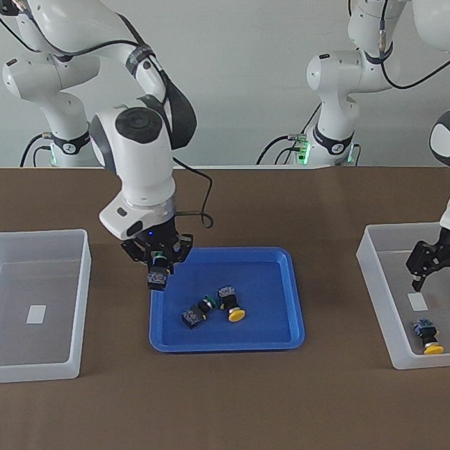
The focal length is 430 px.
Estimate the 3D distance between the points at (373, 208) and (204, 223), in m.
0.467
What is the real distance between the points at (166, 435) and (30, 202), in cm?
71.4
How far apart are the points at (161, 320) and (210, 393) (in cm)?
19.0
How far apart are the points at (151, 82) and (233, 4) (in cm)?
95.8
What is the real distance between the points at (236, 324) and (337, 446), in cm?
31.1
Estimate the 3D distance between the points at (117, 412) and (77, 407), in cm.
7.9
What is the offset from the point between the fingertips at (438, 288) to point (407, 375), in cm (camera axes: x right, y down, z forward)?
-1.7, 18.9, 8.8
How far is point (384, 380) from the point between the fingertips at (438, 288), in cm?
22.4
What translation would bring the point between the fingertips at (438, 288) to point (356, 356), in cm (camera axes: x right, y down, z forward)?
-11.7, 15.5, 11.1
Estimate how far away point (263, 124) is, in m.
1.908
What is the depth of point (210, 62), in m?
1.659
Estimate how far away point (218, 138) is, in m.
1.957
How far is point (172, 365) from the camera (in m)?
0.900
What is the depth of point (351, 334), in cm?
94.9
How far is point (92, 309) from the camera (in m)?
0.970
